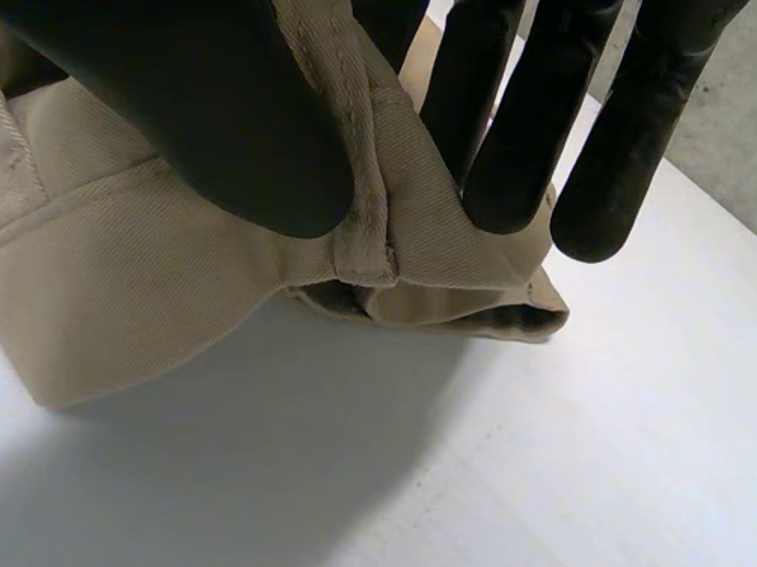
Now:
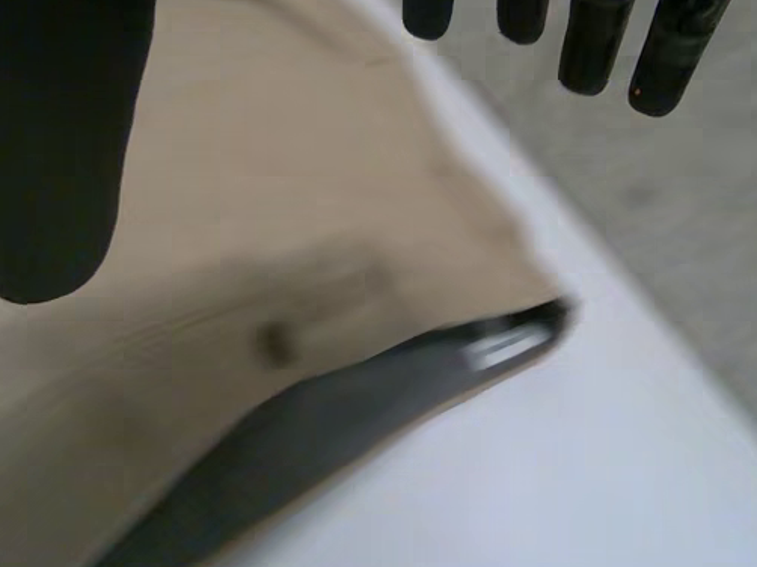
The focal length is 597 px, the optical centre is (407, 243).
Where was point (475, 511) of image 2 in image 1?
[644, 397]
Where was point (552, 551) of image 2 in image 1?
[721, 426]
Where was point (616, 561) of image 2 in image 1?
out of view
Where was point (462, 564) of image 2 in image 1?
[646, 445]
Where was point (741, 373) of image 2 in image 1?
out of view
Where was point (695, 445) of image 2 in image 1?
out of view
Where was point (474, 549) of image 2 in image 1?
[652, 431]
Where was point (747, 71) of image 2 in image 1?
out of view
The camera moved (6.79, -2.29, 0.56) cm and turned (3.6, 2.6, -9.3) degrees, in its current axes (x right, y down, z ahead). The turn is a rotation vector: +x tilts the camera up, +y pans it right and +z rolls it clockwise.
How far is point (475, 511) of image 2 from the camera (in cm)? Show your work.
Same point in image 1: (644, 397)
Lens distortion: small
With the camera's turn undone = (644, 397) rotated by (-3.6, -2.6, 9.3) degrees = (587, 469)
Parallax in x = 587 - 475 = 112 px
Pixels from centre = 587 - 407 = 180 px
Depth = (focal length · move right - pixels from centre · move ahead) / parallax = (597 · 6.79 - 180 · 0.56) / 112 = (4053.63 - 100.8) / 112 = 3952.83 / 112 = 35.3 cm
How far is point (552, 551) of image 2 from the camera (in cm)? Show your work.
Same point in image 1: (721, 426)
Lens distortion: small
With the camera's turn undone = (721, 426) rotated by (-3.6, -2.6, 9.3) degrees = (658, 510)
Parallax in x = 658 - 552 = 106 px
Pixels from centre = 658 - 407 = 251 px
Depth = (focal length · move right - pixels from centre · move ahead) / parallax = (597 · 6.79 - 251 · 0.56) / 106 = (4053.63 - 140.56) / 106 = 3913.07 / 106 = 36.9 cm
